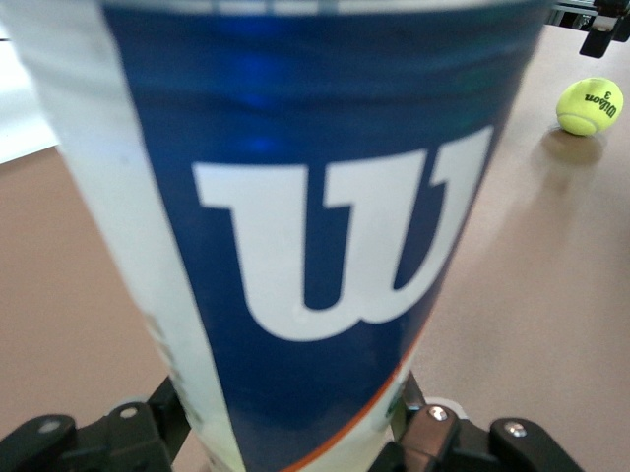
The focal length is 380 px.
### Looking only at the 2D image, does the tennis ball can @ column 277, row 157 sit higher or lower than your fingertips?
Higher.

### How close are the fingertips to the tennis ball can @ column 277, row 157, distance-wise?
13.2 centimeters.

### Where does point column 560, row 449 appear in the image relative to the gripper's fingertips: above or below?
Below.

